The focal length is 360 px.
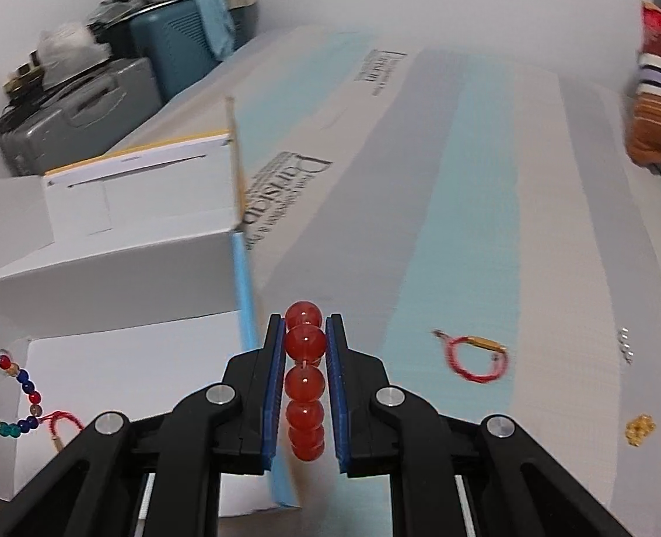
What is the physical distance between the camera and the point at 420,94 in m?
0.77

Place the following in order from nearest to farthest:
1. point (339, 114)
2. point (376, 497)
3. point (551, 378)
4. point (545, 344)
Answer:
point (376, 497) → point (551, 378) → point (545, 344) → point (339, 114)

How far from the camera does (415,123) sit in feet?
2.26

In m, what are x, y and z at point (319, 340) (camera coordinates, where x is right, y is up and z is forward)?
(-0.003, -0.024, 0.118)

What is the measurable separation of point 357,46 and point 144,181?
2.619 feet

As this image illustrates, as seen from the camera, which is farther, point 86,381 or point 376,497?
point 86,381

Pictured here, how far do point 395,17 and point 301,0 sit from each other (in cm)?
33.6

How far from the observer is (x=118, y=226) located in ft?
1.61

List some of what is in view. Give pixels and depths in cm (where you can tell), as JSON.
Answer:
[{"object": "gold charm", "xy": [640, 430]}, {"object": "striped mattress", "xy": [503, 238], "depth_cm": 46.9}, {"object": "red bead bracelet", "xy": [305, 383]}, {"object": "red cord bracelet", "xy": [471, 354]}, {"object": "red string bracelet", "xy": [63, 421]}]

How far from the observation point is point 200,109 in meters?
0.74

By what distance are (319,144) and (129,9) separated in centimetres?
74.2

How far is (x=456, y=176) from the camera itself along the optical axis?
56.7cm

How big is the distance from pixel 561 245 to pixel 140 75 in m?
1.03

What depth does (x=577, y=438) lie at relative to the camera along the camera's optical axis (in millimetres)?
276

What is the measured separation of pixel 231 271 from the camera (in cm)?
34.5

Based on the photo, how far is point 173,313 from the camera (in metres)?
0.37

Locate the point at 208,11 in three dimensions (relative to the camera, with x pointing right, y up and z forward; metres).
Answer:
(-0.378, 0.806, 0.870)

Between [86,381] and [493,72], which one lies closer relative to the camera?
[86,381]
